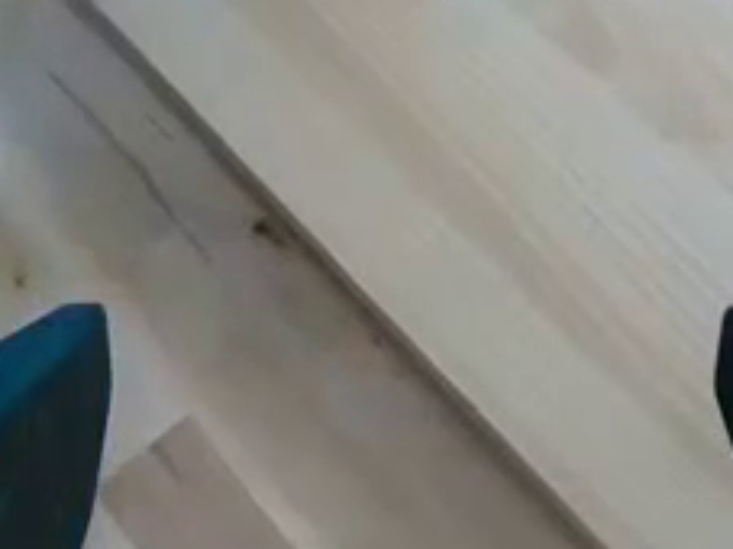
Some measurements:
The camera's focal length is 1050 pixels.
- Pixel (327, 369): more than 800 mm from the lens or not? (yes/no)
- no
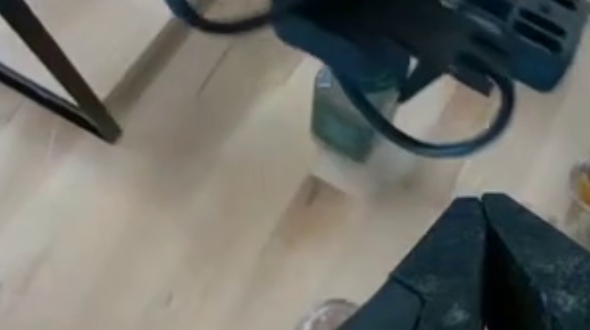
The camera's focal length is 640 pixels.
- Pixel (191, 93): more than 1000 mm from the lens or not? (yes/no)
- no
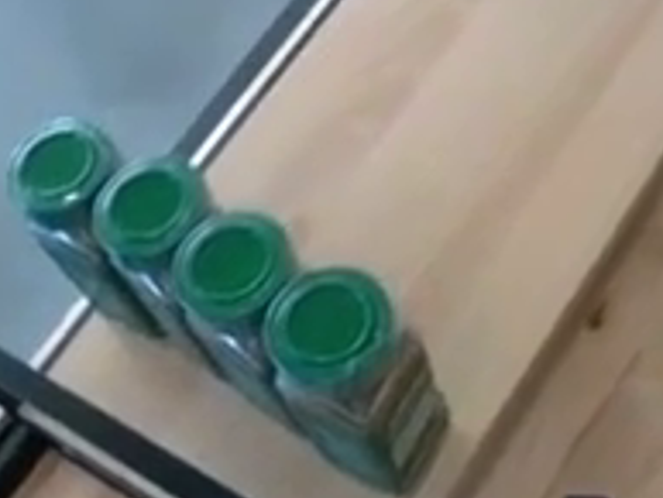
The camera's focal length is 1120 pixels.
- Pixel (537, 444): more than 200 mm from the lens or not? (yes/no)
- yes
